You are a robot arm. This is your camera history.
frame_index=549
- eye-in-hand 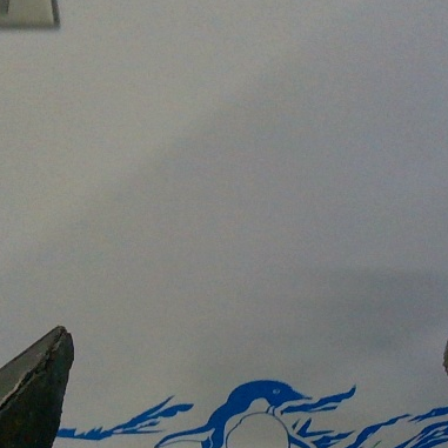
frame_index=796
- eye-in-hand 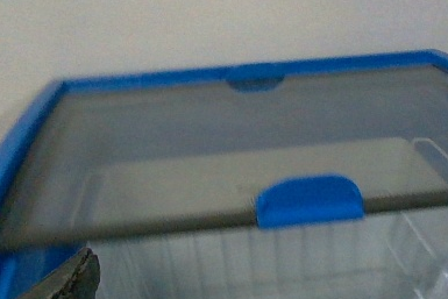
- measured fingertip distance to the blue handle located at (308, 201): 9.4 inches
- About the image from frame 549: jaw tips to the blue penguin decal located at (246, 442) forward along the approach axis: 4.3 inches
